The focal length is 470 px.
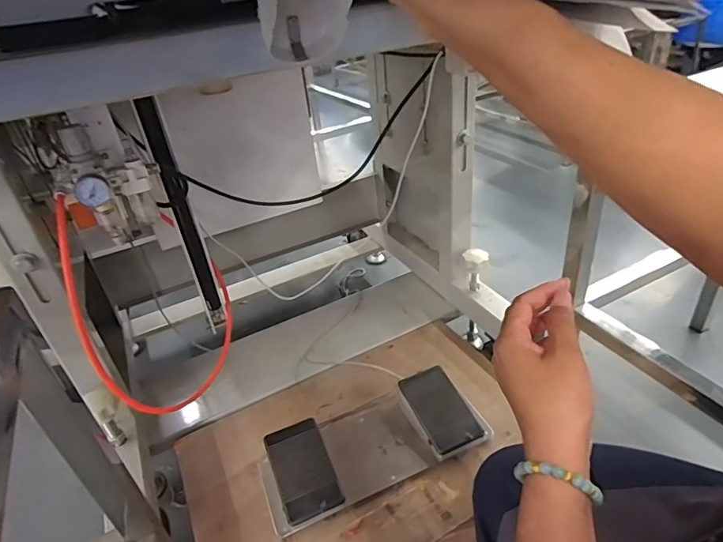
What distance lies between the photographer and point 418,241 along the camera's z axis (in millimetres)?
1226

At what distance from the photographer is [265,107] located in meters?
0.905

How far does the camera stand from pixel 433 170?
3.254ft

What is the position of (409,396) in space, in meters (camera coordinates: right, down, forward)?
(0.086, 0.222, 0.822)

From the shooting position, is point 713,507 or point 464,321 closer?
point 713,507

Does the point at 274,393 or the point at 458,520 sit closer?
the point at 458,520

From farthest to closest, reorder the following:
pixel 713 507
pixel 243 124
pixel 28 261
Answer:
pixel 243 124
pixel 28 261
pixel 713 507

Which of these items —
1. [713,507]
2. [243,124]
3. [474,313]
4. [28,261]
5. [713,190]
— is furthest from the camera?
[474,313]

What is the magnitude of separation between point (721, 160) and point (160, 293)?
1066mm

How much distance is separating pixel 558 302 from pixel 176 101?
724 millimetres

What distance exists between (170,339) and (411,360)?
69.3cm

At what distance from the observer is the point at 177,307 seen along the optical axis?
3.658 feet

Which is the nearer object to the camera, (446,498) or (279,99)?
(446,498)

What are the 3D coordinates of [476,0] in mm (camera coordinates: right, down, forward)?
(65, -153, 262)

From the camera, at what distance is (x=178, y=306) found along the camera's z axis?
111.7 centimetres

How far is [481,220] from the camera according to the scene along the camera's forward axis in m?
1.548

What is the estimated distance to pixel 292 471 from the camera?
2.391 feet

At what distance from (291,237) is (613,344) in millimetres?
754

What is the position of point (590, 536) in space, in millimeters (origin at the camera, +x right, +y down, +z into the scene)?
(144, 167, 289)

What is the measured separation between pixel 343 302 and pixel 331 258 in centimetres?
21.9

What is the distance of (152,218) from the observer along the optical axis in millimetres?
719

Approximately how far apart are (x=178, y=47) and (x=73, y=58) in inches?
3.95

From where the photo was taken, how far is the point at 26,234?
64.1cm
